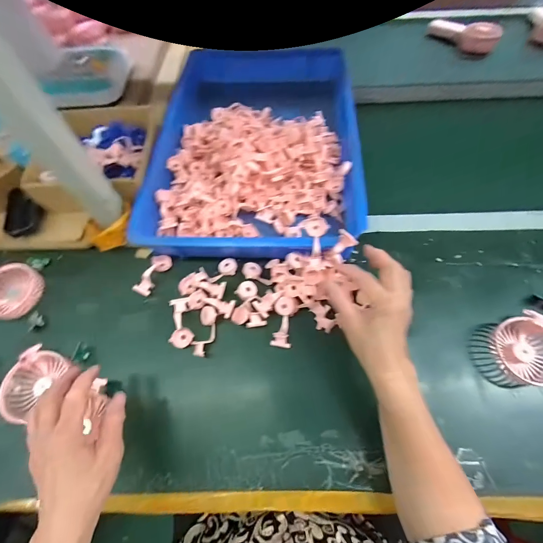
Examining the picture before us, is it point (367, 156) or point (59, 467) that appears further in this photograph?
point (367, 156)

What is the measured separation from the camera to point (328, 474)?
0.364 metres

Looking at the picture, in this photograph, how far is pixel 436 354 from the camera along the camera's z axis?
0.491 m

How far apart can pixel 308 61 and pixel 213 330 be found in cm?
64.0

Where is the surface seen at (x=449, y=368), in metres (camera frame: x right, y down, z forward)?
(0.291, 0.159, 0.470)

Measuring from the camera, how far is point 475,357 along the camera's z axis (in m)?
0.428

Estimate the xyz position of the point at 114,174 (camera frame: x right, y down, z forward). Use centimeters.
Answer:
(-28.3, -17.5, 51.8)

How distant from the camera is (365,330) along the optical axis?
0.334m

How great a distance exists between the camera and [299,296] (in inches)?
17.02

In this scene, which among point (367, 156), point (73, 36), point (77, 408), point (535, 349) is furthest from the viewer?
point (367, 156)

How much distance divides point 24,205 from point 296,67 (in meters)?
0.642

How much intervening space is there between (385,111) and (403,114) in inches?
3.17

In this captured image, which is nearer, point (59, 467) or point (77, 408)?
point (59, 467)

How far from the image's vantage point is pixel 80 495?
26.9 centimetres

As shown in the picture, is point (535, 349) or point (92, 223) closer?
point (535, 349)

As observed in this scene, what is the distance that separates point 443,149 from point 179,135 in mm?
1081

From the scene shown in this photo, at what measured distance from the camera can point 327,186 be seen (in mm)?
518

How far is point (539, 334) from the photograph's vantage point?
1.314ft

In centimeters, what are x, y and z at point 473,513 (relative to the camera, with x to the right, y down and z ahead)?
(20.3, 24.3, 29.0)

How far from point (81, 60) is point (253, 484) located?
0.903 metres

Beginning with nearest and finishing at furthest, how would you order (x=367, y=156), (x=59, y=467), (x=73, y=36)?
1. (x=59, y=467)
2. (x=73, y=36)
3. (x=367, y=156)

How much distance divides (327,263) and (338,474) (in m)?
0.279

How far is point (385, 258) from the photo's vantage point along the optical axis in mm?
361
